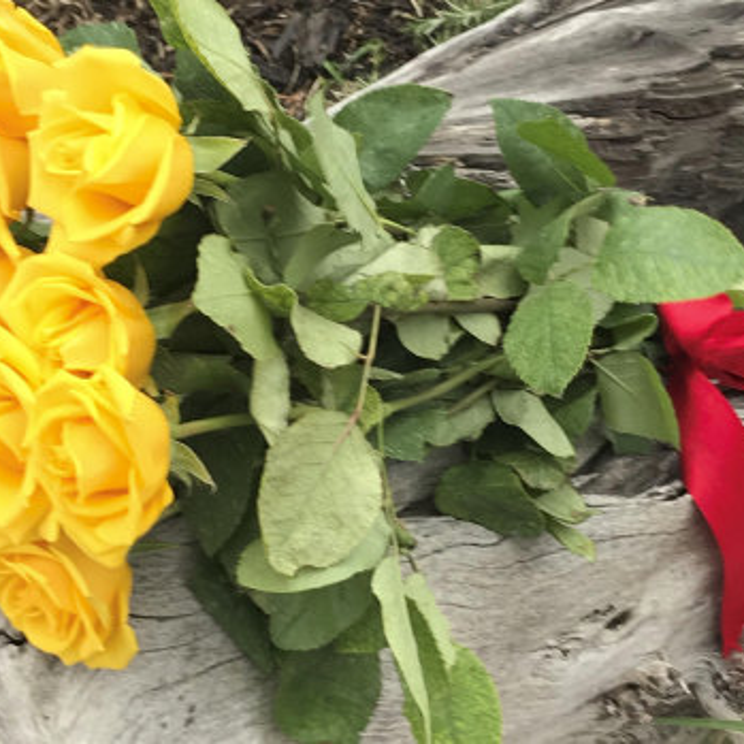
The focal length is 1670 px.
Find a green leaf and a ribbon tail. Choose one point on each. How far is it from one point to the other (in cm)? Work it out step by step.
Green leaf: pixel (401, 634), depth ≈ 58.6 cm
Ribbon tail: pixel (730, 506), depth ≈ 73.9 cm
Difference across the image ≈ 14.6 cm
Depth difference = 73.9 − 58.6 = 15.3 cm
Straight-line distance = √(difference across the image² + depth difference²) = √(14.6² + 15.3²) = 21.1 cm
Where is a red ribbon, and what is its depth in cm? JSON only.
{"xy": [732, 444], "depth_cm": 73.3}
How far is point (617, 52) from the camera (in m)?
0.855
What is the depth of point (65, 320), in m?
0.545
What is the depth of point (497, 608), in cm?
70.0
